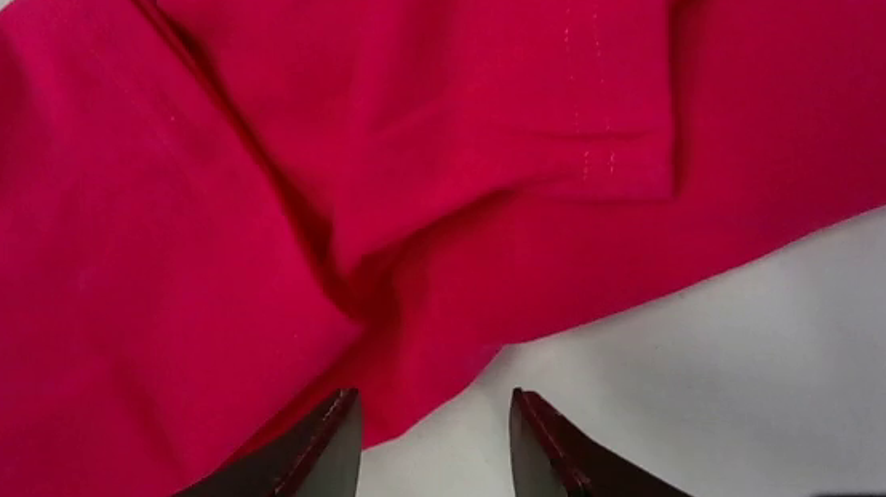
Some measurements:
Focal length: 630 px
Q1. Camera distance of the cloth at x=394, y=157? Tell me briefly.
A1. 18.2 centimeters, roughly.

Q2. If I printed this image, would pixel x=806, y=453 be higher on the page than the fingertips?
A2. No.

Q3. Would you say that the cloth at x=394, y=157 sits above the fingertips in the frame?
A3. Yes.

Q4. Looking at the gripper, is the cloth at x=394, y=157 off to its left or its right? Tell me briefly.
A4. The answer is left.

